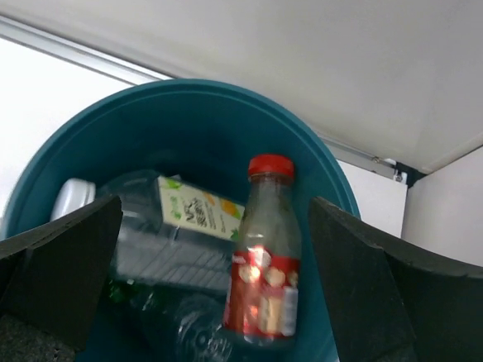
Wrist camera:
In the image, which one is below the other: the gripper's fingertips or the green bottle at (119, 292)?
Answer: The green bottle at (119, 292)
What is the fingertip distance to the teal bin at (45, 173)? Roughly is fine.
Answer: Approximately 159 millimetres
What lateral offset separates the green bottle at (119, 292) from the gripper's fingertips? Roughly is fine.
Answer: 93 millimetres left
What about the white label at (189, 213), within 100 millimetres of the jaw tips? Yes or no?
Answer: No
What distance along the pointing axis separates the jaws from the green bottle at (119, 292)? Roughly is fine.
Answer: Approximately 18 millimetres
